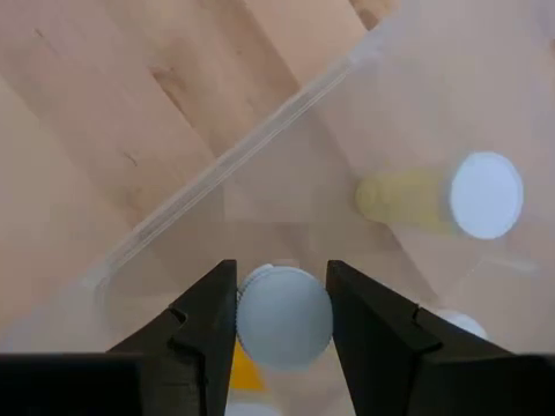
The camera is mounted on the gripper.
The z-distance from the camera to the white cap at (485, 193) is 11.7 cm.
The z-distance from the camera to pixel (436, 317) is 7.3 cm.
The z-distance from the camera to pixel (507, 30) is 19.9 cm.
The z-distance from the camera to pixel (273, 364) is 9.5 cm.
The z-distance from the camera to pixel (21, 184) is 13.8 cm.
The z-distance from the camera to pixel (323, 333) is 9.9 cm.
